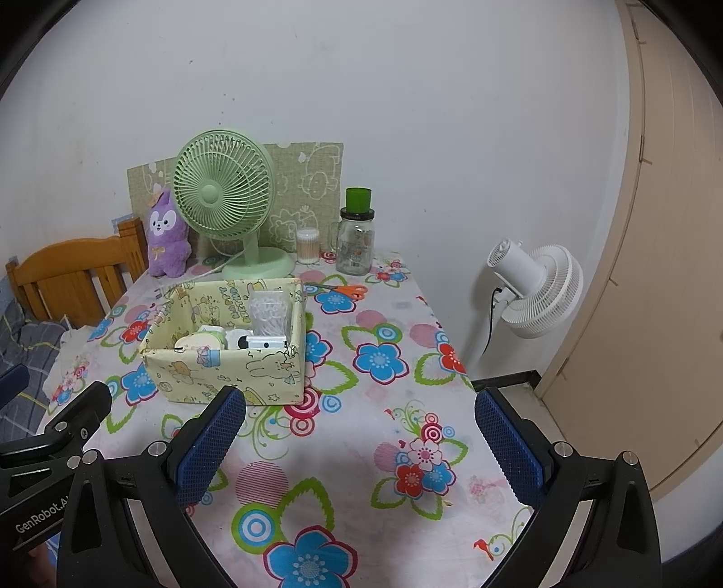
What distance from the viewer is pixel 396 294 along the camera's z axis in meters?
0.559

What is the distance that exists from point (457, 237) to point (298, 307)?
58.7cm

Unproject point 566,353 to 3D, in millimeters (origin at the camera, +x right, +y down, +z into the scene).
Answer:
(966, 201, 1028)

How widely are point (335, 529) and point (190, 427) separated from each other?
0.217 m

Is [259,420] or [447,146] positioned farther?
[447,146]

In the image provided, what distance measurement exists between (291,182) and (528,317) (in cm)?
68.8

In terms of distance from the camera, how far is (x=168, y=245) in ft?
1.762

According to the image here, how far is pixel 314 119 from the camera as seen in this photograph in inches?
20.76

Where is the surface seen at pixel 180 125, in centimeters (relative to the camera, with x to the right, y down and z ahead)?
(-43.6, -45.2, 46.2)

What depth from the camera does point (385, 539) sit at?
0.651 feet

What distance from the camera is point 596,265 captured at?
857 mm

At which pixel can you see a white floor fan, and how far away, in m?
(538,290), 0.629 m

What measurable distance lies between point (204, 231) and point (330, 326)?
307mm

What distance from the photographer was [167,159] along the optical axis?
50.3cm

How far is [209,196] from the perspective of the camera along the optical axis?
396 millimetres

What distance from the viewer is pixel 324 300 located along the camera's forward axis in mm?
525

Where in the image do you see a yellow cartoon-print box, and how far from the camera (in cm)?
(235, 369), 27.1 cm

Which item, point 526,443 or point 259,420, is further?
point 259,420

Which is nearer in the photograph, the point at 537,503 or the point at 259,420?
the point at 537,503
